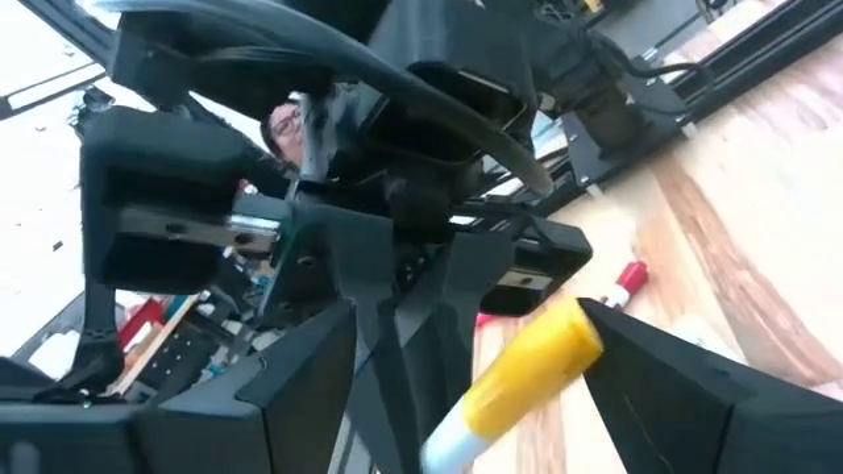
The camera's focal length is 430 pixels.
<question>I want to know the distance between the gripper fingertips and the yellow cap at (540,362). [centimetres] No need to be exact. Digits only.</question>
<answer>3</answer>
